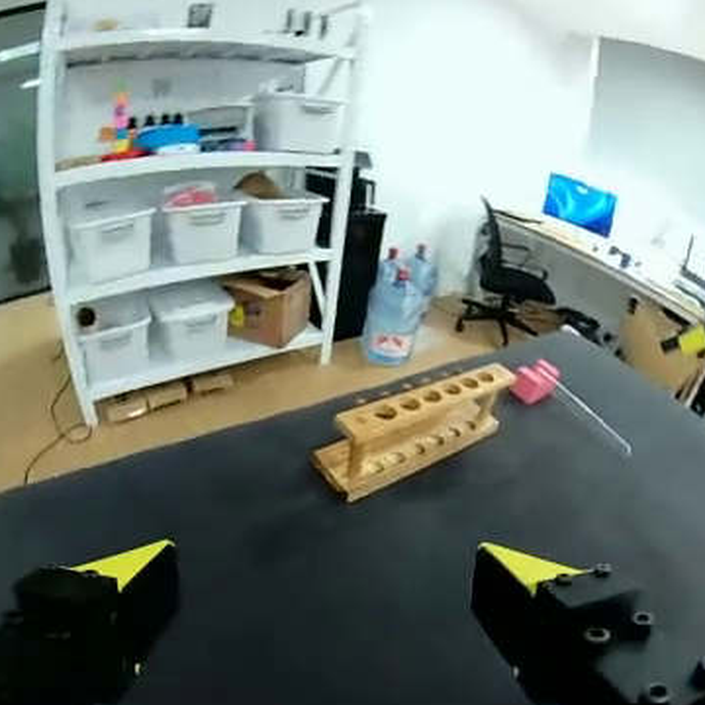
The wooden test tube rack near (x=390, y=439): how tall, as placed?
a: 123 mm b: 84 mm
b
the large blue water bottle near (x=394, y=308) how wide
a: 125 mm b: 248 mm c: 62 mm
b
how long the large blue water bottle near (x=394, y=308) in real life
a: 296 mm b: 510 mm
b
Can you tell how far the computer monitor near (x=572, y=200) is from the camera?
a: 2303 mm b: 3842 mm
a
